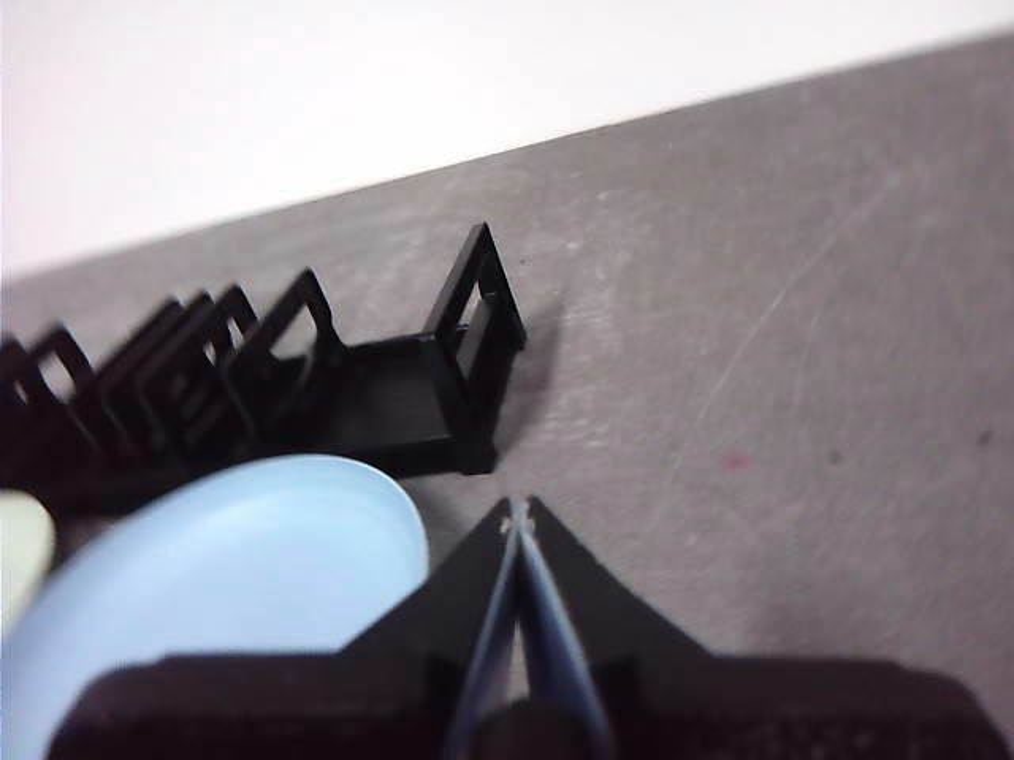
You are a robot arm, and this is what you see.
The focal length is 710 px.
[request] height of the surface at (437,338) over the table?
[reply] 7.5 centimetres.
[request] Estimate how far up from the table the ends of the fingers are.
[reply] 12.6 centimetres.
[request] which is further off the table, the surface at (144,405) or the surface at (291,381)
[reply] The surface at (144,405).
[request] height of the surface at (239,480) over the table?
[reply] 2.1 centimetres.
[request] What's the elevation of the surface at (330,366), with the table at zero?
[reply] 1.7 centimetres.
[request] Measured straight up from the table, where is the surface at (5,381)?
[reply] 6.9 centimetres.
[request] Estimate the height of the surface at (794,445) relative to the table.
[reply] 0.0 centimetres.
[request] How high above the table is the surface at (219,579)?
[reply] 0.0 centimetres.
